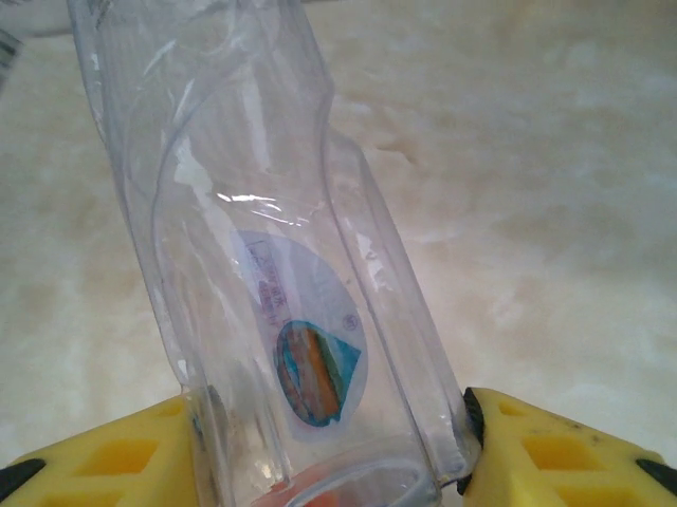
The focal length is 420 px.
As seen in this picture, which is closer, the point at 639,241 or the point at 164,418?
the point at 164,418

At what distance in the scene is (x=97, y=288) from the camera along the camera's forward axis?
0.319 meters

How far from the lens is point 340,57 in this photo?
10.97 inches

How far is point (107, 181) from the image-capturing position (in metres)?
0.350

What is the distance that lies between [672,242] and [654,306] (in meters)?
0.029

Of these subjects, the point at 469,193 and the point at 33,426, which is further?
the point at 33,426

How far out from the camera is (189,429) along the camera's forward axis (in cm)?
7.4

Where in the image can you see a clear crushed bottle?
[275, 296]

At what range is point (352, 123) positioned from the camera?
0.260 m

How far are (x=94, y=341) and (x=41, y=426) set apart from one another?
74mm

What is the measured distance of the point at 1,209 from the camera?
41.2 cm

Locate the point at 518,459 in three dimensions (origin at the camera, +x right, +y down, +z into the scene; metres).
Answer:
(0.028, 0.031, 0.064)

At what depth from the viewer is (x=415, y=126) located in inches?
9.50

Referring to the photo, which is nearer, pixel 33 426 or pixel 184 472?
pixel 184 472

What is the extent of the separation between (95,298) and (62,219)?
3.85 inches

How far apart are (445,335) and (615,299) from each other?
75mm

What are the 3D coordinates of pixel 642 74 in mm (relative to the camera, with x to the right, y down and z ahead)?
(146, -88, 197)

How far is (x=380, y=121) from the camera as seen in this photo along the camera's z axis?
252 millimetres
